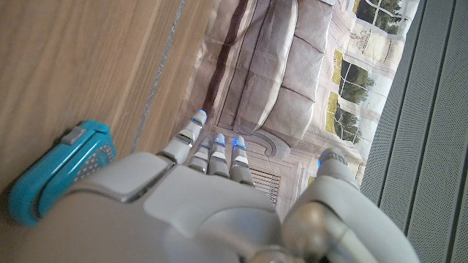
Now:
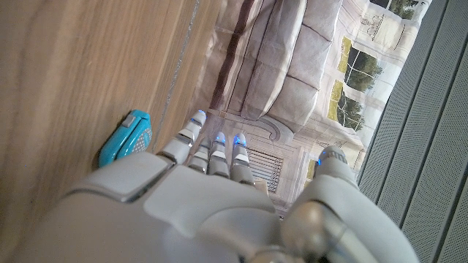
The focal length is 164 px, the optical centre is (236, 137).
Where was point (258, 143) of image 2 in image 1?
[253, 160]
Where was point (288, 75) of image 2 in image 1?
[283, 86]
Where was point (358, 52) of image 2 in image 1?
[349, 64]
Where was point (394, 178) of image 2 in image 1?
[391, 191]
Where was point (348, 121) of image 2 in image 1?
[345, 134]
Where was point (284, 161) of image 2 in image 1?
[282, 178]
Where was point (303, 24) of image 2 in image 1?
[295, 36]
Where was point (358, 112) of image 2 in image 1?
[354, 124]
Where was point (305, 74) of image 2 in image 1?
[300, 85]
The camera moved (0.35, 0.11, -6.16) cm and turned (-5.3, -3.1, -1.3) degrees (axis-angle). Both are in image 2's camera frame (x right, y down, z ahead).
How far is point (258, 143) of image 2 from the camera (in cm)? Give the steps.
In image 1: (253, 160)
Lens distortion: small
Corrected for the turn = (253, 160) rotated by (5.3, 3.1, 1.3) degrees = (261, 145)
Parallax in x = 261 − 258 = 3 px, too small to triangulate
Estimated depth ≈ 69.1 cm
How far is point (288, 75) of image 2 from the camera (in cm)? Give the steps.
In image 1: (283, 86)
Lens distortion: small, but non-square pixels can throw off triangulation
Estimated depth ≈ 59.9 cm
